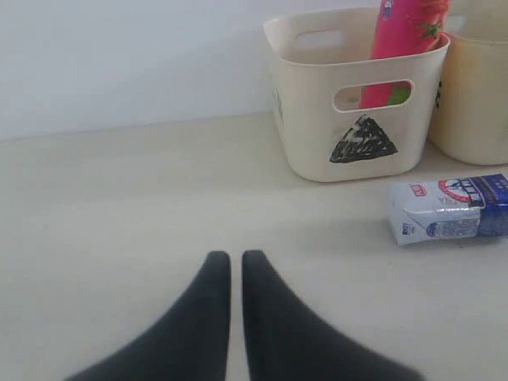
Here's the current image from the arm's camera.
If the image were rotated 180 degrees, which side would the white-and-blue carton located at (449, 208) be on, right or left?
Left.
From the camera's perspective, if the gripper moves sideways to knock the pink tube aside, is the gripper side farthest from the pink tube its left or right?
Left.
